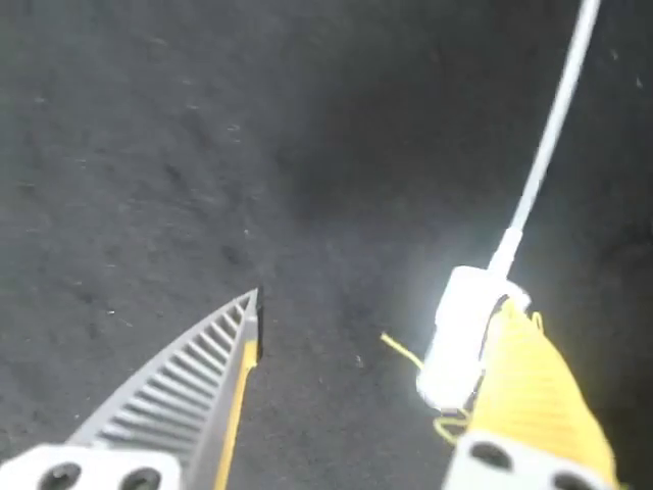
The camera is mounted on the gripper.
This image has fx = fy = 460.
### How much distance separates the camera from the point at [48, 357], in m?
0.179 meters

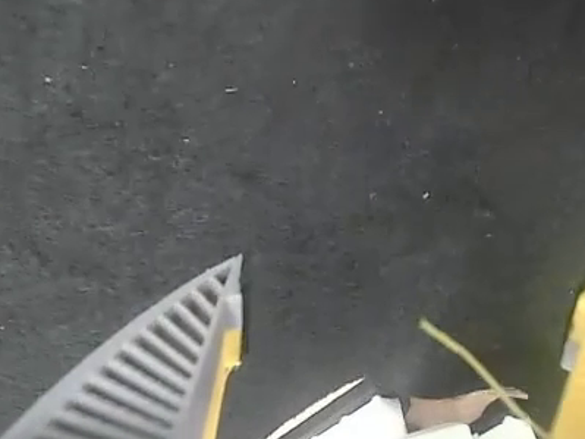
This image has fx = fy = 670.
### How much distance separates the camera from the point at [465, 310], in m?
0.229 meters

